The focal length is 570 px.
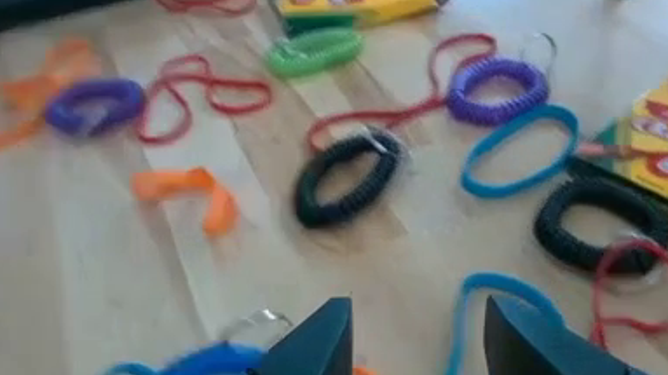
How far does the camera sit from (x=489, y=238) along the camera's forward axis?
0.22m

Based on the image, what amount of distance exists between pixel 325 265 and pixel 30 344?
0.11m

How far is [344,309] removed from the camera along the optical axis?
0.10m

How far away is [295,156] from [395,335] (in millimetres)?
114

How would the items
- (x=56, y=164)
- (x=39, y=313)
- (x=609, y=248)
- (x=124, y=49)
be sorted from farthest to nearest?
(x=124, y=49)
(x=56, y=164)
(x=39, y=313)
(x=609, y=248)

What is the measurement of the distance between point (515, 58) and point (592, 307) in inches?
7.00

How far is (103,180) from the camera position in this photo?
27.9 centimetres

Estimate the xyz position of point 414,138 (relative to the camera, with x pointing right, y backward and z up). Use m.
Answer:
(0.039, -0.276, 0.023)

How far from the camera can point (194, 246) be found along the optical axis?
236 millimetres

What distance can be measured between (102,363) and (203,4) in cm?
30.1

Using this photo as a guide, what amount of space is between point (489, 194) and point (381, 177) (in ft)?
0.15

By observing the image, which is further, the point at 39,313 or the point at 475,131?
the point at 475,131

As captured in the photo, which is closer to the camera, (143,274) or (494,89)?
(143,274)

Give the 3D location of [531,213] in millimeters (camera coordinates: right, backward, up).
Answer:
(81, -228, -11)

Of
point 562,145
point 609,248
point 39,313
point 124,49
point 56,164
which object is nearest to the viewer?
point 609,248

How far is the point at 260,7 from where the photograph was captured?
16.31 inches

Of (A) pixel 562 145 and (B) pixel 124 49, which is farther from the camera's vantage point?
(B) pixel 124 49

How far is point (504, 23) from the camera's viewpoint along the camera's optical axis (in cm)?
35.7

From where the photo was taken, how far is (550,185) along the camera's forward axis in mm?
239

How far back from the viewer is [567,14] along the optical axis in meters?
0.36

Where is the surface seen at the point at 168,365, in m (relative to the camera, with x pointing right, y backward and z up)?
(-0.056, -0.193, -0.061)

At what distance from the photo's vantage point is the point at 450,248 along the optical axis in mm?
219

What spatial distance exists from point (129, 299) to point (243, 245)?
47 millimetres
